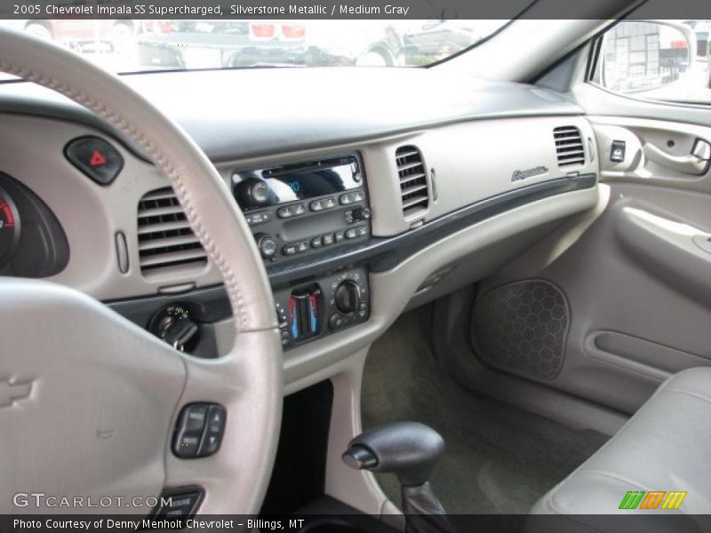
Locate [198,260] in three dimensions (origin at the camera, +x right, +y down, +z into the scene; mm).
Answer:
(-232, -9, 1124)

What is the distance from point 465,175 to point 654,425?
66cm

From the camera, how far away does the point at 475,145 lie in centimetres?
180

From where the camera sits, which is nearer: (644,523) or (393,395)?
(644,523)

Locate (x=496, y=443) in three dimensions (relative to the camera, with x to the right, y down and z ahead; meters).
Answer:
(0.41, 0.52, 2.23)

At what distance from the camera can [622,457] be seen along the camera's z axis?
1.38m

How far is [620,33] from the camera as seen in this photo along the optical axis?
7.39 feet

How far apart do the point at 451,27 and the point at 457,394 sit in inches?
43.8

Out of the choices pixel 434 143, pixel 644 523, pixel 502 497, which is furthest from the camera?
pixel 502 497

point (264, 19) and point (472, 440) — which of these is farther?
point (472, 440)

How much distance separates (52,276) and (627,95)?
1.83m

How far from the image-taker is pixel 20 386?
697mm

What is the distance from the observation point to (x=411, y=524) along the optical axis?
130 centimetres

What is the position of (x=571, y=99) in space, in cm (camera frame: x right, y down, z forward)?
(66, -51, 233)

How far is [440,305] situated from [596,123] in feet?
2.41

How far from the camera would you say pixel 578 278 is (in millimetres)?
2268

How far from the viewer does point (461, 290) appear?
2.44m

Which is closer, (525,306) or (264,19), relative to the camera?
(264,19)

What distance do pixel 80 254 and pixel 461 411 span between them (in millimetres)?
1567

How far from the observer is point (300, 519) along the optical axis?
1585 millimetres

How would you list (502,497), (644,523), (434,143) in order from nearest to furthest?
(644,523) → (434,143) → (502,497)

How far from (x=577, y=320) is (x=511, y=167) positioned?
606 millimetres

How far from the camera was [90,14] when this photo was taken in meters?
1.31
